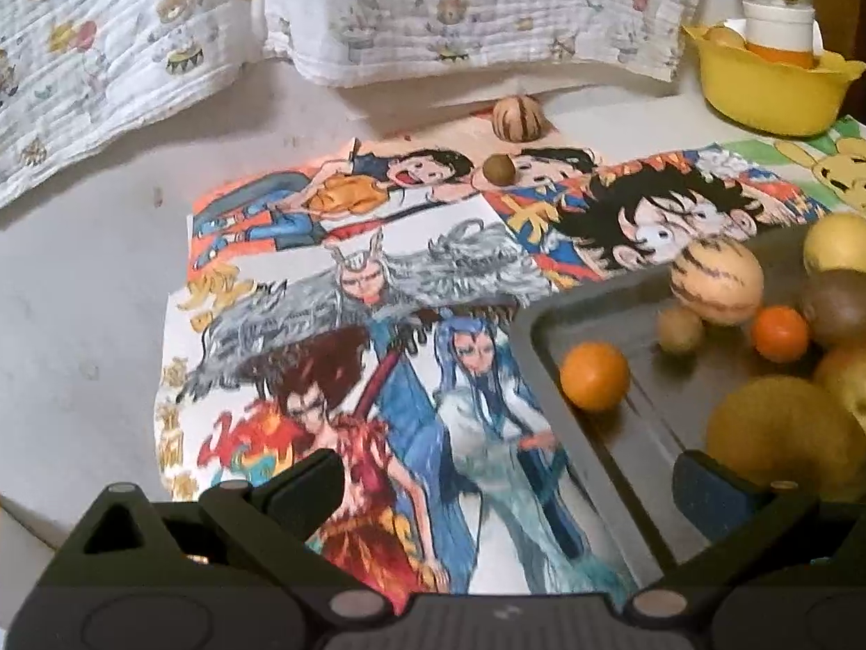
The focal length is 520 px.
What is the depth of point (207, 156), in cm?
41.3
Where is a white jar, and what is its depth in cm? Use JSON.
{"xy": [780, 26], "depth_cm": 42.3}
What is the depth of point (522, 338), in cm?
27.5
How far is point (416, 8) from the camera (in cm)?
38.3
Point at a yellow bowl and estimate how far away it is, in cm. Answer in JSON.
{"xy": [780, 99], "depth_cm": 44.9}
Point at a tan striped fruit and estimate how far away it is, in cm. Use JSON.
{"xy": [714, 275], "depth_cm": 25.9}
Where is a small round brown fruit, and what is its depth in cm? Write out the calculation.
Location: (679, 328)
Edges: (680, 304), (680, 355)
Span in pixels = 355 - 304 = 51 px
Physical span ~ 2.8 cm
Distance = focal length * physical span / span in pixels = 520 * 2.8 / 51 = 28.5 cm
